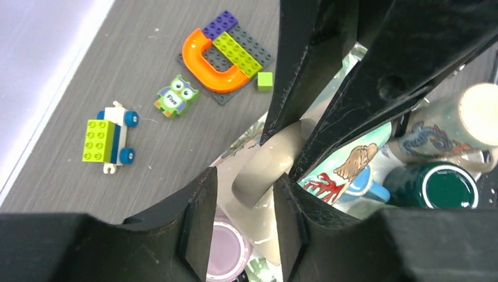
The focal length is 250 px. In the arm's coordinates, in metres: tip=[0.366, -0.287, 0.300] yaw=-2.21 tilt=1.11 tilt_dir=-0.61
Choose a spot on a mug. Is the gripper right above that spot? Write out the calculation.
Mug: pixel (431, 185)
Going straight down, the gripper lands at: (244, 172)
Offset right in the image: about 0.226 m
Offset up in the image: about 0.002 m
Image right, in the arm's axes = (cos(yaw), sin(yaw)) = (cos(-2.21), sin(-2.21)) = (-0.597, -0.803)
Image up, in the arm's axes = (-sin(yaw), cos(yaw)) = (0.803, -0.597)
Move = offset right * image right + offset up * image up = 0.226 * (-0.597, -0.803) + 0.002 * (0.803, -0.597) = (-0.133, -0.183) m
Target = tip + move = (0.366, -0.287) + (-0.133, -0.183) = (0.233, -0.470) m
Length of the move = sqrt((-0.133)^2 + (-0.183)^2) = 0.226 m
Lined up (within 0.02 m)? 0.226 >= 0.02, so no
